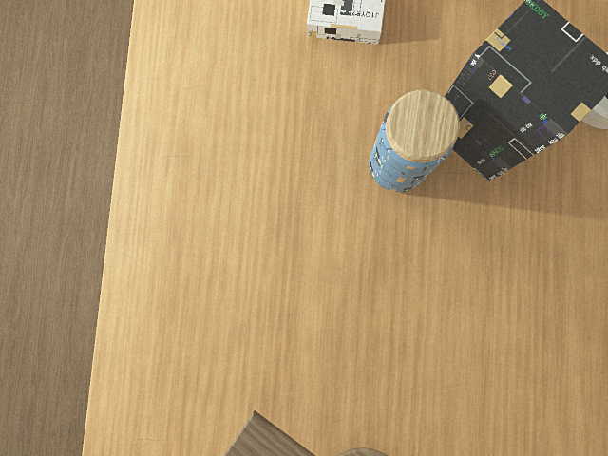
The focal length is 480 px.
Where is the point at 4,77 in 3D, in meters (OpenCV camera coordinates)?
(-0.779, -0.391, 1.260)

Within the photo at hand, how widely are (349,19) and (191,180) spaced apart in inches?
9.63

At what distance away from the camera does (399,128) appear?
1.291ft

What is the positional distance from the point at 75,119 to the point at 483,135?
110.5cm

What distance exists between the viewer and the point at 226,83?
550 mm

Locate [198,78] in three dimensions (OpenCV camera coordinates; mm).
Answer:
(-121, -170, 552)

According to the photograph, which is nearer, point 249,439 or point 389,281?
point 249,439

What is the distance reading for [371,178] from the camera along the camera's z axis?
0.531 meters

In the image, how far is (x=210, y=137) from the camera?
544 mm

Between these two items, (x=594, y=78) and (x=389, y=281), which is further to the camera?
(x=389, y=281)

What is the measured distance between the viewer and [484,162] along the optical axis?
49.5 centimetres

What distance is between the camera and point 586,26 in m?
0.540

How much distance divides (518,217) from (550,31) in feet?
0.696

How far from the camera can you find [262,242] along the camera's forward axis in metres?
0.528

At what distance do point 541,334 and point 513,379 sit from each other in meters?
0.055

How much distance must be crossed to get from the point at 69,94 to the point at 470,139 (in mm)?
1116

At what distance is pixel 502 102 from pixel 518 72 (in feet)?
0.097

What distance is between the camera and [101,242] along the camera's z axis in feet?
3.945

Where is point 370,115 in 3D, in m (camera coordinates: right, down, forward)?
(0.074, -0.125, 0.539)

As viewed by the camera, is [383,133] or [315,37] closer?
[383,133]

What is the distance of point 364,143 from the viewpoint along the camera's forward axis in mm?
536

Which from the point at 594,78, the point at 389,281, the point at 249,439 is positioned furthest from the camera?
the point at 389,281

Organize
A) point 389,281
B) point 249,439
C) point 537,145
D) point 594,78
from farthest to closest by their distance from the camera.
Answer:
point 389,281 > point 537,145 > point 594,78 > point 249,439
